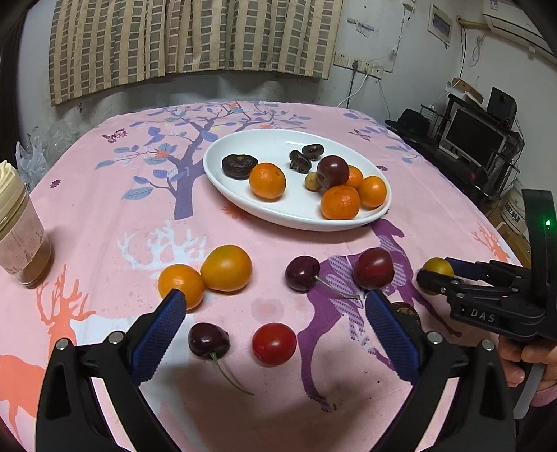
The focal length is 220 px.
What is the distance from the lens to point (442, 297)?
18.6 cm

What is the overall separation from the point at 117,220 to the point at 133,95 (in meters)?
0.982

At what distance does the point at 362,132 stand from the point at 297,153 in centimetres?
35.6

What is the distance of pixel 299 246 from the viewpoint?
21.3 cm

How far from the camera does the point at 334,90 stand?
3.347 feet

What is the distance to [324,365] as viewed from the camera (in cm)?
13.5

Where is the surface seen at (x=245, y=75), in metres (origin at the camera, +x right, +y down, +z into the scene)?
(-0.154, -0.723, 0.876)

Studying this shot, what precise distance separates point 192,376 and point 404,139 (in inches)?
55.96

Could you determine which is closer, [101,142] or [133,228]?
[133,228]

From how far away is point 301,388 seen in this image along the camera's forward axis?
0.394 ft

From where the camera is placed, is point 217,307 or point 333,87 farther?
point 333,87

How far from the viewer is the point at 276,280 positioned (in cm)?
18.4

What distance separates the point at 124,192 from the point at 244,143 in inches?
7.76

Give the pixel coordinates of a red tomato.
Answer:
(274, 344)

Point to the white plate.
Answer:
(241, 194)

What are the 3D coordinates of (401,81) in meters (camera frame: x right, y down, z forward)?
(0.775, -0.913, 1.014)

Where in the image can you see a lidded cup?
[12, 227]

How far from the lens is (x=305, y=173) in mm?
313

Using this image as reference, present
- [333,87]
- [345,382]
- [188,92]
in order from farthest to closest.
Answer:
[333,87], [188,92], [345,382]

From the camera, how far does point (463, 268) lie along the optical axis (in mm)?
176
